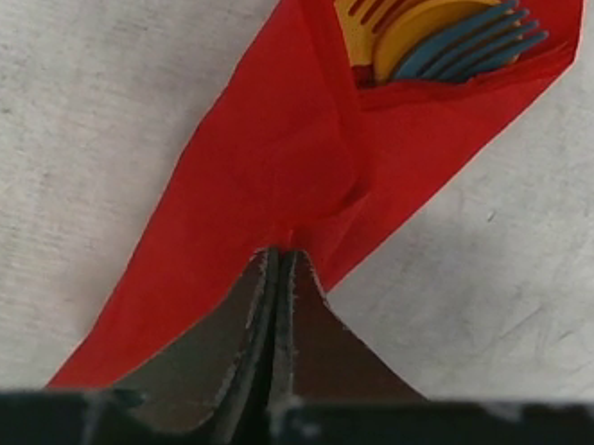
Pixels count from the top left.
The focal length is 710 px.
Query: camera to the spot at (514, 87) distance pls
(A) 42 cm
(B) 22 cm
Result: B
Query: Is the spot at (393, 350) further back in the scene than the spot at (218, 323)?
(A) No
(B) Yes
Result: B
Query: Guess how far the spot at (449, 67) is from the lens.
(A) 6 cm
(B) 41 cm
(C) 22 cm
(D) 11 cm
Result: C
